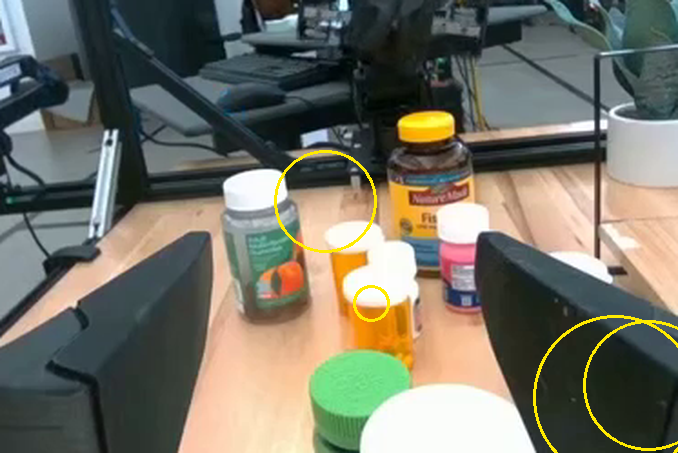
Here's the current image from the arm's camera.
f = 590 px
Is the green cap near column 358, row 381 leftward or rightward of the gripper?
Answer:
Right
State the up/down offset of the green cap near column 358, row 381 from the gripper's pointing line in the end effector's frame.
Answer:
Down 127 mm
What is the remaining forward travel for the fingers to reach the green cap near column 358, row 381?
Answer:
109 mm
